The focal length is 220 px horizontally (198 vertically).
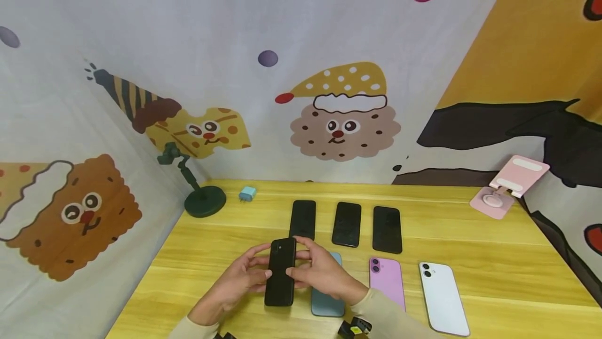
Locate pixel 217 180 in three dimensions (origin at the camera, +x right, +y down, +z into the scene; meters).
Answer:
(-0.292, 0.043, 0.782)

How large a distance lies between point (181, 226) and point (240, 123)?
0.380 meters

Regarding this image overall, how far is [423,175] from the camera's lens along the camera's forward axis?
2.269 feet

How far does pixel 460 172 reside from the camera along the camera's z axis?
0.668m

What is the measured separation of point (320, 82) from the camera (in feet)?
1.469

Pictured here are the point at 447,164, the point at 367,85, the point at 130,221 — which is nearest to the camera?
the point at 367,85

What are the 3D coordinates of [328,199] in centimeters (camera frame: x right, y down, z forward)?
(9.1, 10.3, 69.3)

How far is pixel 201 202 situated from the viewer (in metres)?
0.690

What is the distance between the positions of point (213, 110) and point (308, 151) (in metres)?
0.269

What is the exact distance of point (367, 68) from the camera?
421mm

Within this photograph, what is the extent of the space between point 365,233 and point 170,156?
0.547 metres

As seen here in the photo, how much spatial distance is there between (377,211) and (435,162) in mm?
228

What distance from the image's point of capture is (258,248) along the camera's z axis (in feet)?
1.683

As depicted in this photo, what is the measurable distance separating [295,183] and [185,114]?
401mm

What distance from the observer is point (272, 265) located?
0.489m

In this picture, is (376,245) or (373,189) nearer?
(376,245)

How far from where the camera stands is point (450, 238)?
580 millimetres

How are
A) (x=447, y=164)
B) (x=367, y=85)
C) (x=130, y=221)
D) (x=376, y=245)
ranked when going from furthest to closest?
(x=447, y=164) > (x=376, y=245) > (x=130, y=221) > (x=367, y=85)

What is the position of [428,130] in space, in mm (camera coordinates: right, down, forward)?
(316, -107, 537)

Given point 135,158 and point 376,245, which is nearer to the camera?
point 135,158

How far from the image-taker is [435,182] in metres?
0.719

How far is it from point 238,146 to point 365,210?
0.425m
